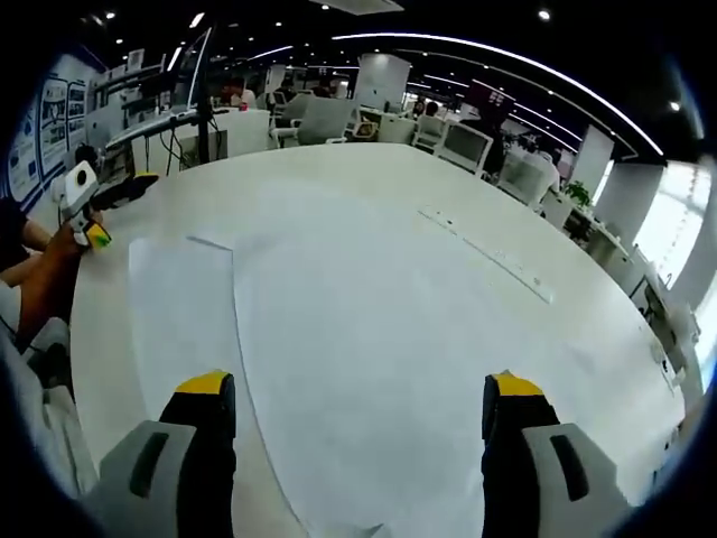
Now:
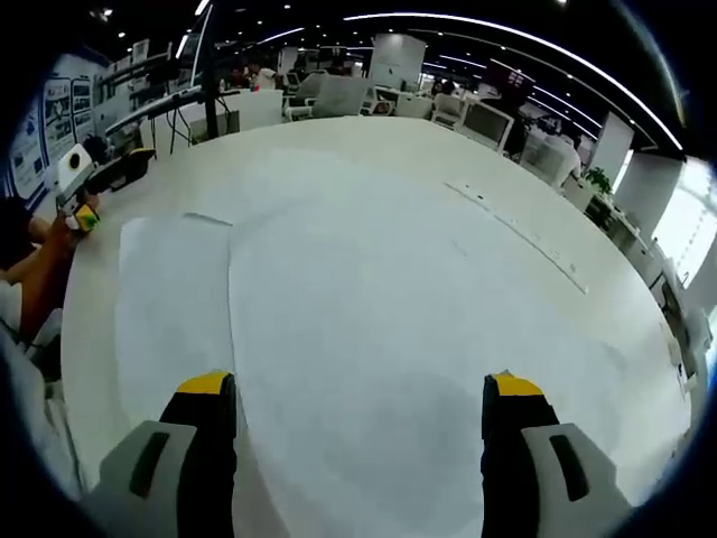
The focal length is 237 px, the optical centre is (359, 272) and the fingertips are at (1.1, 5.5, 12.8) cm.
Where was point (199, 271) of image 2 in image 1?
[207, 291]
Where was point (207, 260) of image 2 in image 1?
[213, 281]
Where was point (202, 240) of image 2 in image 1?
[206, 263]
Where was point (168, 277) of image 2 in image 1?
[178, 295]
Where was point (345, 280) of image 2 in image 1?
[334, 298]
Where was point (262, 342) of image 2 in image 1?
[268, 356]
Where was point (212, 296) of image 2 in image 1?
[220, 314]
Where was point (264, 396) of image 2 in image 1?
[272, 403]
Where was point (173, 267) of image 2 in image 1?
[181, 286]
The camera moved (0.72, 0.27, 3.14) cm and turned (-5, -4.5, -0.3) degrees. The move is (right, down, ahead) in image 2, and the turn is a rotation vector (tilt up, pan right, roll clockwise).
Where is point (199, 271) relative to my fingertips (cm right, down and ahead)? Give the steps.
Same point in image 1: (207, 291)
Lens distortion: large, but it mostly cancels out here
Corrected for the turn = (207, 291) rotated by (5, 4.5, 0.3) degrees = (232, 269)
Parallax in x = 232 - 199 = 33 px
Pixels from centre = 232 - 359 = -127 px
Depth = (focal length · move right - pixels from centre · move ahead) / parallax = (237 · 0.72 - (-127) · 3.14) / 33 = (170.64 - (-398.78)) / 33 = 569.42 / 33 = 17.3 cm
Right of the camera ≈ -13.9 cm
Down from the camera ≈ 0.0 cm
Offset = (right, down, depth) - fingertips = (-13.9, 0.0, 17.3) - (1.1, 5.5, 12.8) = (-15.0, -5.5, 4.5) cm
Would closing now pinch that exact spot? no
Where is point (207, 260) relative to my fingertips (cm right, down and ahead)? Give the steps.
Same point in image 1: (213, 281)
Lens distortion: large, but it mostly cancels out here
Corrected for the turn = (213, 281) rotated by (5, 4.5, 0.3) degrees = (237, 260)
Parallax in x = 237 - 207 = 30 px
Pixels from centre = 237 - 359 = -122 px
Depth = (focal length · move right - pixels from centre · move ahead) / parallax = (237 · 0.72 - (-122) · 3.14) / 30 = (170.64 - (-383.08)) / 30 = 553.72 / 30 = 18.5 cm
Right of the camera ≈ -13.9 cm
Down from the camera ≈ -1.1 cm
Offset = (right, down, depth) - fingertips = (-13.9, -1.1, 18.5) - (1.1, 5.5, 12.8) = (-15.0, -6.6, 5.7) cm
Would closing now pinch that exact spot? no
